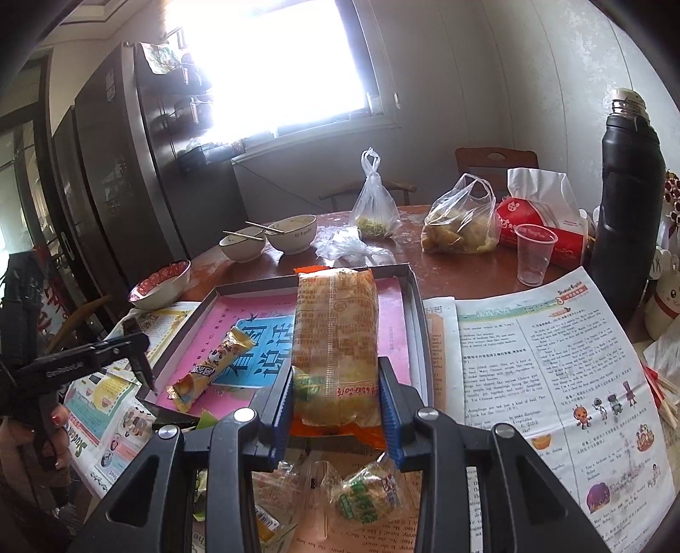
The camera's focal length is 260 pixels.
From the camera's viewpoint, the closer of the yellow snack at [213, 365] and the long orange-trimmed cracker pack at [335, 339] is the long orange-trimmed cracker pack.
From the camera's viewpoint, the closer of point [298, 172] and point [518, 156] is point [518, 156].
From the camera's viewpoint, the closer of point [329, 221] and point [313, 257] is point [313, 257].
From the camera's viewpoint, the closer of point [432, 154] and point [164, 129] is point [164, 129].
